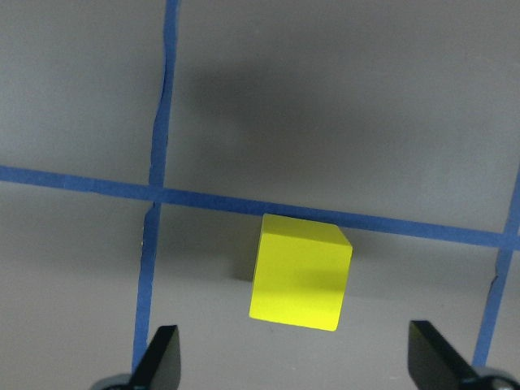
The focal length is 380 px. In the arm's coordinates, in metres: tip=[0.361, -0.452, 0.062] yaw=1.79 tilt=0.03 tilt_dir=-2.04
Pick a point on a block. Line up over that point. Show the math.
Block: at (304, 255)
Where the gripper would land: (288, 303)
Error right in the picture ≈ 0.008 m
Error up in the picture ≈ 0.025 m
Picture right, in the arm's axes = (cos(yaw), sin(yaw)) = (cos(1.79), sin(1.79)) = (-0.217, 0.976)
Picture up, in the arm's axes = (-sin(yaw), cos(yaw)) = (-0.976, -0.217)
Move = error right * picture right + error up * picture up = 0.008 * (-0.217, 0.976) + 0.025 * (-0.976, -0.217) = (-0.026, 0.002) m
Goal = tip + move = (0.361, -0.452) + (-0.026, 0.002) = (0.335, -0.450) m
Length of the move = sqrt((-0.026)^2 + 0.002^2) = 0.026 m
Lined up before moving (within 0.02 m)? 0.026 >= 0.02, so no
